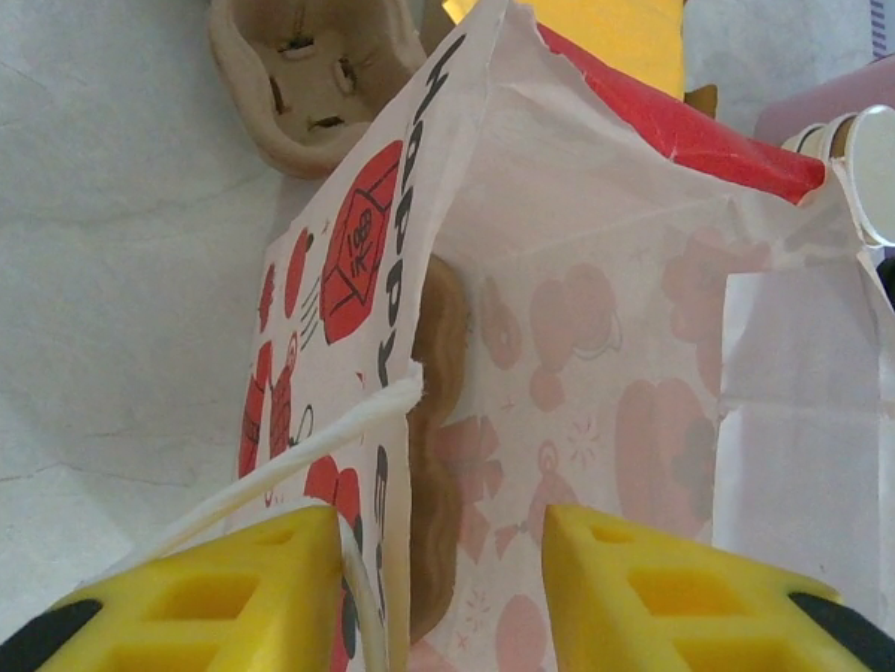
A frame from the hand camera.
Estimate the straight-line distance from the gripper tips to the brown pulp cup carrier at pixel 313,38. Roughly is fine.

12in

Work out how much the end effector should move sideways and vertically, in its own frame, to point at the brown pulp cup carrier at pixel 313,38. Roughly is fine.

left 3in / up 3in

